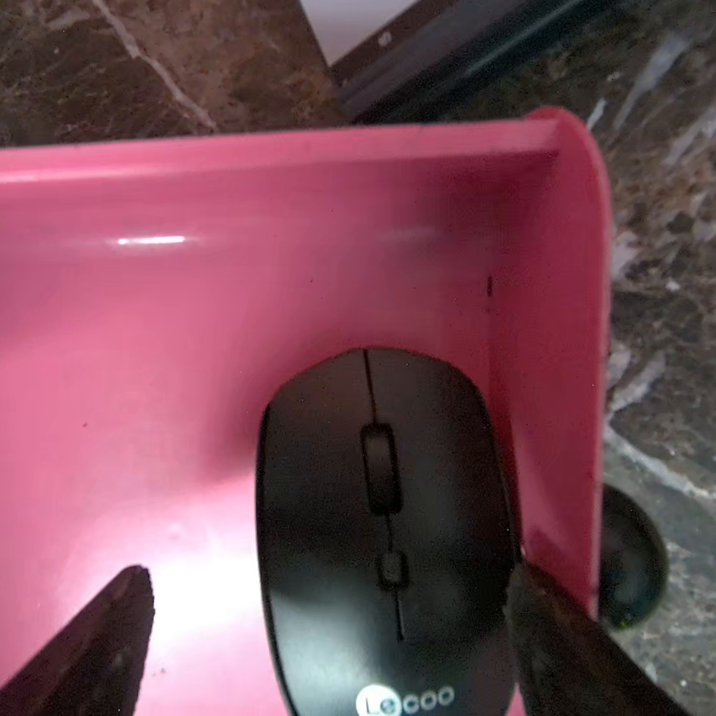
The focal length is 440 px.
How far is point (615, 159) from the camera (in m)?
0.119
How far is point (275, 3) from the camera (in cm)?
14.2
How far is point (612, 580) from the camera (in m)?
0.092
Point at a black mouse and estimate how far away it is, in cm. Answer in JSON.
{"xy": [386, 529], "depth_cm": 9.5}
